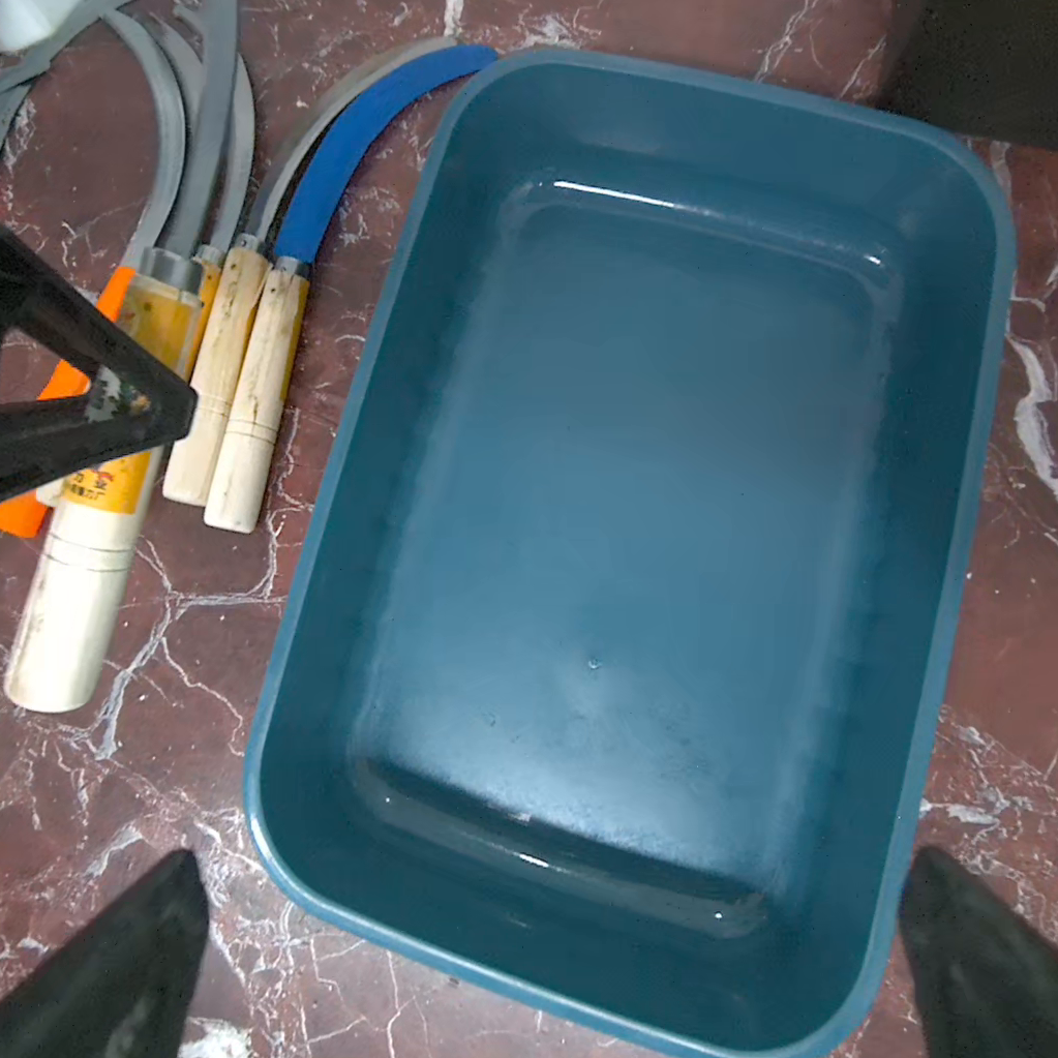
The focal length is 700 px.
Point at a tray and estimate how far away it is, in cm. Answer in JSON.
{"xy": [645, 519], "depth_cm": 34.4}
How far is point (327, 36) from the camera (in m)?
0.409
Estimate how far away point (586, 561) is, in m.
0.343
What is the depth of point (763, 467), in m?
0.344
